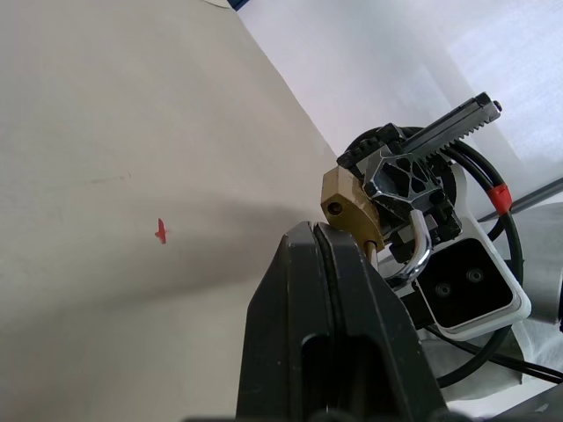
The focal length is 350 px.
[request] what's the real distance the point at column 202, row 207 to the point at column 414, row 40
(in metres)
[reply] 0.813m
[request] Tell me the distance from the viewpoint to the point at column 414, row 40. (in metres)
[reply] 0.829m
[request] the camera and the point at column 45, row 316 less than 0.09m apart?
[reply] No
[request] I want to know how far the point at column 271, row 303 is from the camera. (in metres)
[reply] 0.067m
[request] I'm wondering how far the point at column 45, row 316 is from the point at column 529, row 195. (in metres)
[reply] 1.053m
